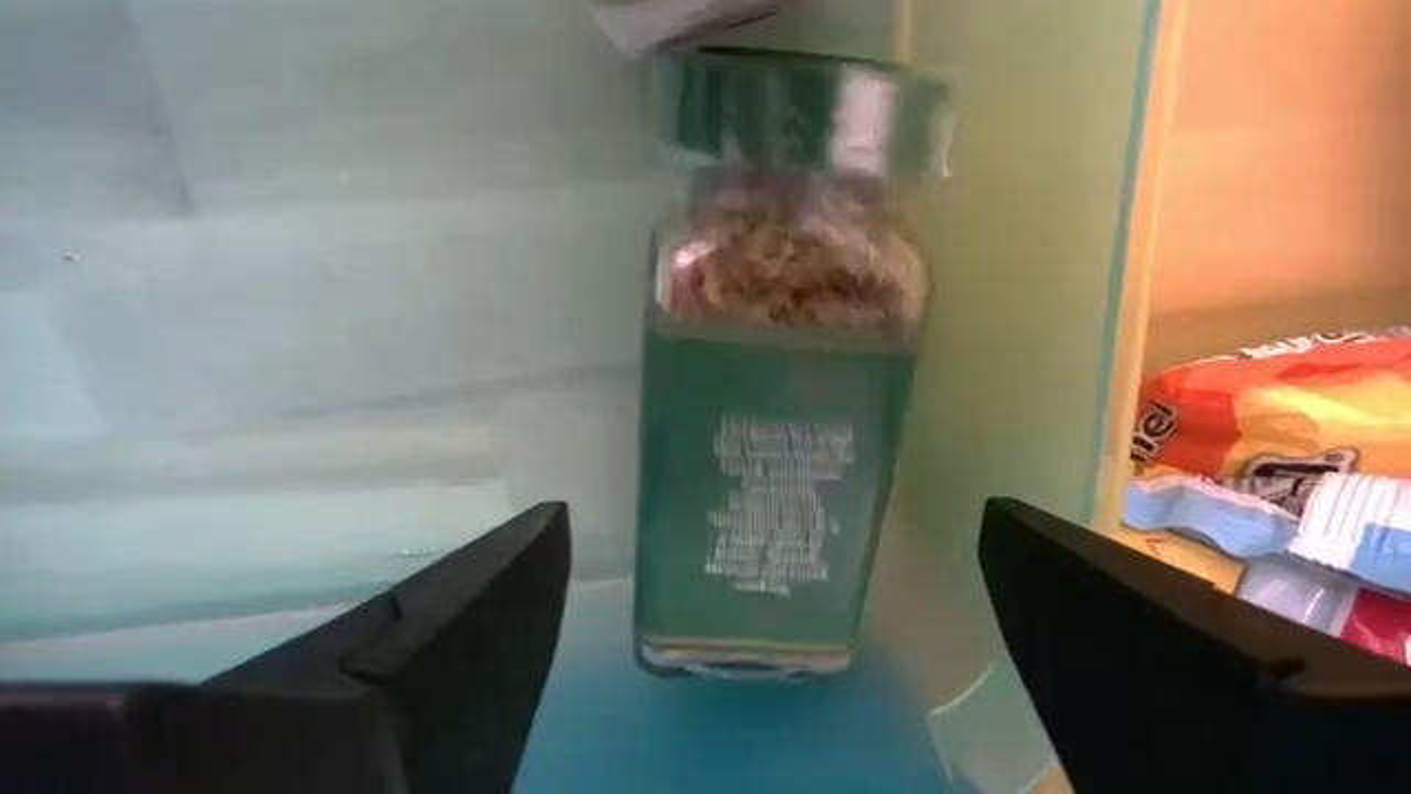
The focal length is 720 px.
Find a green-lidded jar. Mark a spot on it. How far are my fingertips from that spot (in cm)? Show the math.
Where the fingertips would meet: at (778, 528), depth: about 11.0 cm
Green-lidded jar: at (785, 296), depth: about 10.6 cm
Ahead = object depth - fingertip depth = 10.6 - 11.0 = -0.4 cm
Right of the fingertips: about 0.1 cm
Down from the fingertips: about -3.5 cm
Straight-line distance = sqrt(ahead^2 + right^2 + down^2) = sqrt((-0.4)^2 + 0.1^2 + (-3.5)^2) = 3.5 cm
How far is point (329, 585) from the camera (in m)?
0.170
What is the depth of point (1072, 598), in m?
0.083
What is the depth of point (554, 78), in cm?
13.0
